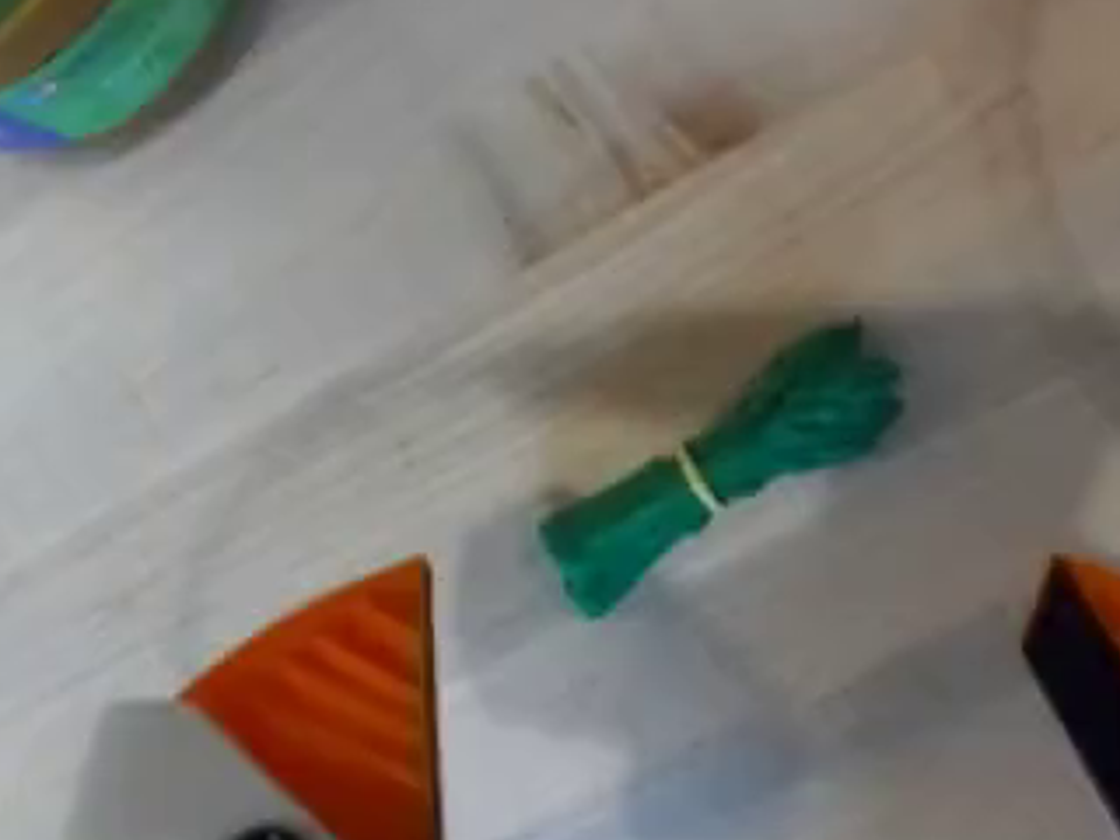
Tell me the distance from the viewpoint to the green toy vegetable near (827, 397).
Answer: 12.1 in.
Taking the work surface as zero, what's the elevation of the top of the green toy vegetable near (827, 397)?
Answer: Its top is 1.1 in up.
